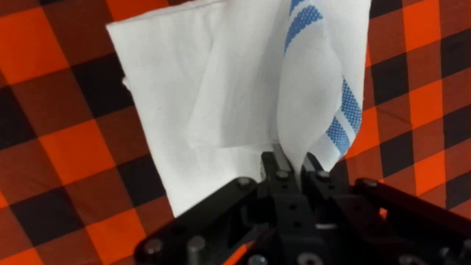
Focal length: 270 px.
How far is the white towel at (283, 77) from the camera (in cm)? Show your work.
True size ≈ 15.8 cm
Edge pixels: (141, 120), (365, 53)
Apparent size = √((365 - 141)² + (120 - 53)²) = 234 px
Distance from the camera = focal length · true size / apparent size = 270 · 15.8 / 234 = 18.2 cm
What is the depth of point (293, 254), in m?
0.074
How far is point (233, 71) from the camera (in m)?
0.186
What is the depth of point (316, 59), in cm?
14.5
